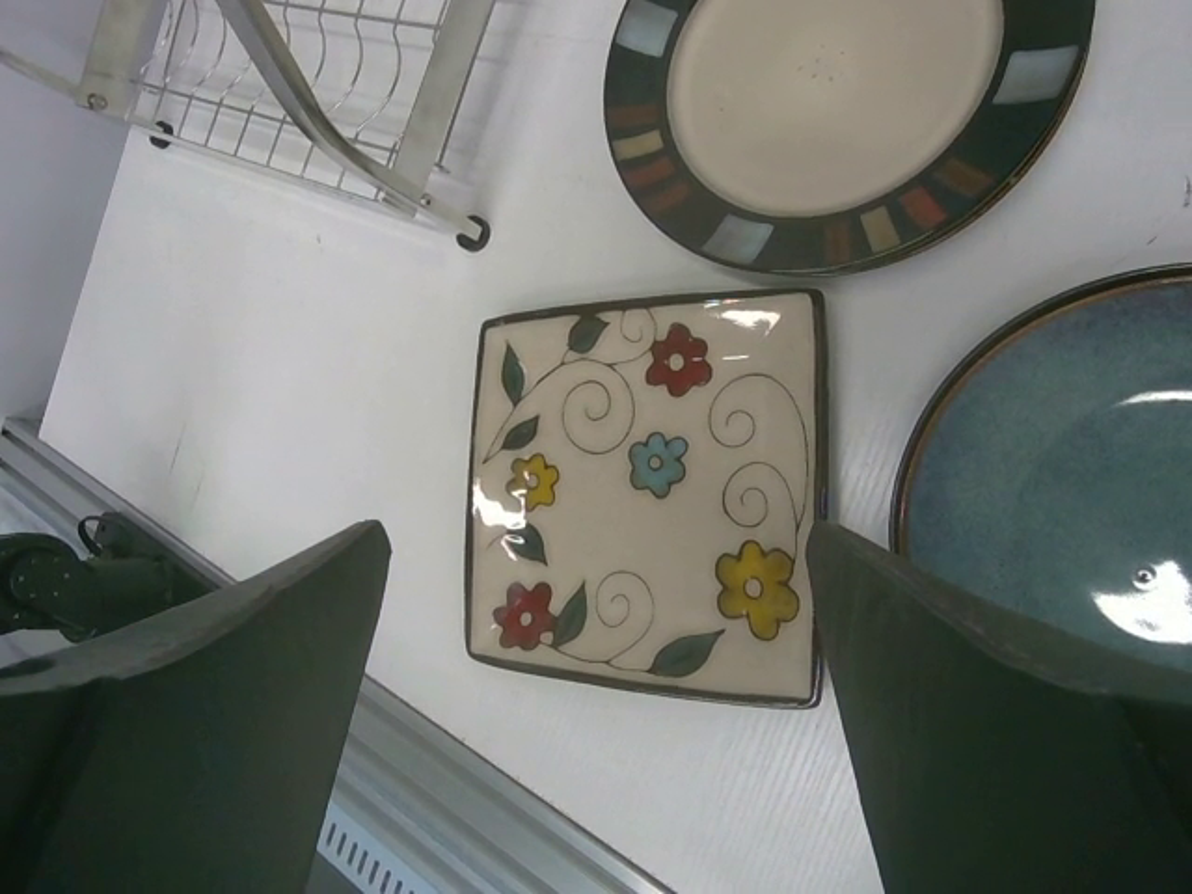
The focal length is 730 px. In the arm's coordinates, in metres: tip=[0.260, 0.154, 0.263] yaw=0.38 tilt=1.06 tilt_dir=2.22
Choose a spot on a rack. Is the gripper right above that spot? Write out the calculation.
Rack: at (295, 73)
Spot straight below the gripper: (806, 540)
Error right in the image ~ -0.195 m
Error up in the image ~ 0.217 m
Image right, in the arm's axes = (cos(yaw), sin(yaw)) = (cos(0.38), sin(0.38)) = (0.929, 0.371)
Image up, in the arm's axes = (-sin(yaw), cos(yaw)) = (-0.371, 0.929)
Move = error right * image right + error up * image up = -0.195 * (0.929, 0.371) + 0.217 * (-0.371, 0.929) = (-0.262, 0.129) m
Target = tip + move = (0.260, 0.154) + (-0.262, 0.129) = (-0.002, 0.283) m
Distance to move = sqrt((-0.262)**2 + 0.129**2) = 0.292 m
Lined up (within 0.02 m)? 0.292 >= 0.02, so no
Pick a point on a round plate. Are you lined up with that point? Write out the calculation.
Round plate: at (779, 138)
Spot straight below the gripper: (806, 540)
Error right in the image ~ 0.001 m
Error up in the image ~ 0.202 m
Image right, in the arm's axes = (cos(yaw), sin(yaw)) = (cos(0.38), sin(0.38)) = (0.929, 0.371)
Image up, in the arm's axes = (-sin(yaw), cos(yaw)) = (-0.371, 0.929)
Move = error right * image right + error up * image up = 0.001 * (0.929, 0.371) + 0.202 * (-0.371, 0.929) = (-0.074, 0.188) m
Target = tip + move = (0.260, 0.154) + (-0.074, 0.188) = (0.186, 0.342) m
Distance to move = sqrt((-0.074)**2 + 0.188**2) = 0.202 m
Lined up (within 0.02 m)? 0.202 >= 0.02, so no
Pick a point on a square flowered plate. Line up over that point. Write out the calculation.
Square flowered plate: at (652, 447)
Spot straight below the gripper: (806, 540)
Error right in the image ~ -0.082 m
Error up in the image ~ 0.052 m
Image right, in the arm's axes = (cos(yaw), sin(yaw)) = (cos(0.38), sin(0.38)) = (0.929, 0.371)
Image up, in the arm's axes = (-sin(yaw), cos(yaw)) = (-0.371, 0.929)
Move = error right * image right + error up * image up = -0.082 * (0.929, 0.371) + 0.052 * (-0.371, 0.929) = (-0.095, 0.018) m
Target = tip + move = (0.260, 0.154) + (-0.095, 0.018) = (0.165, 0.172) m
Distance to move = sqrt((-0.095)**2 + 0.018**2) = 0.097 m
Lined up before the move (within 0.02 m)? 0.097 >= 0.02, so no
